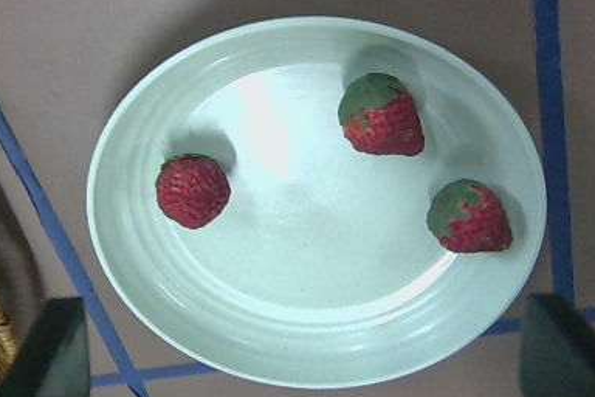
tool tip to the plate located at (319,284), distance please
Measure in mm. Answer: 199 mm.
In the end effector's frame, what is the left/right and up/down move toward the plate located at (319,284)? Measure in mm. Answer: Right 18 mm / down 73 mm.
